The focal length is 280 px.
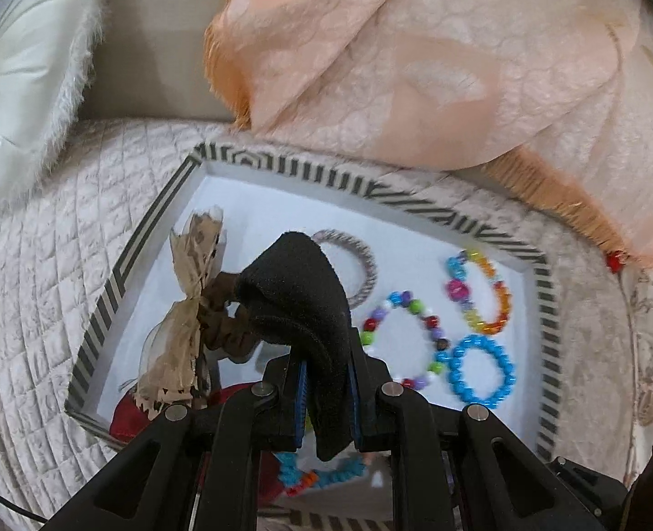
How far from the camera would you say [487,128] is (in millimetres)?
206

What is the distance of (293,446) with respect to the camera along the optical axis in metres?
0.064

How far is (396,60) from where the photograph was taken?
196mm

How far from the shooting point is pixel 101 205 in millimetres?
205

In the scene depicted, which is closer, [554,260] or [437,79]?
[437,79]

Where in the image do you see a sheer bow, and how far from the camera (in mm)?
(191, 309), 137 mm

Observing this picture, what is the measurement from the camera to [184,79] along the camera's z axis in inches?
10.05

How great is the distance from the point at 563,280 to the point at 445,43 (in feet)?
0.936

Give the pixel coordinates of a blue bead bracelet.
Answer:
(480, 368)

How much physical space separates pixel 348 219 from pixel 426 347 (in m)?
0.117

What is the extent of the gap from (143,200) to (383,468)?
287 millimetres

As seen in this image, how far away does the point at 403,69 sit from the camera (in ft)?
0.655

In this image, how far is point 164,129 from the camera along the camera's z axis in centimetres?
28.1

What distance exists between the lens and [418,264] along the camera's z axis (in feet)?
0.712

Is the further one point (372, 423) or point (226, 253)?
point (226, 253)

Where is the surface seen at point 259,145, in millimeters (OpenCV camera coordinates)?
(-69, -125, 268)

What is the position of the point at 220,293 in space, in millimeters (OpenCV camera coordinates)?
(-63, 17, 158)

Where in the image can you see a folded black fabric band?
(298,300)

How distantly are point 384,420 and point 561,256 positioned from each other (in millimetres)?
351

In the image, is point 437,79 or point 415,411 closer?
point 415,411

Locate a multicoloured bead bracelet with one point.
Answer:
(400,336)
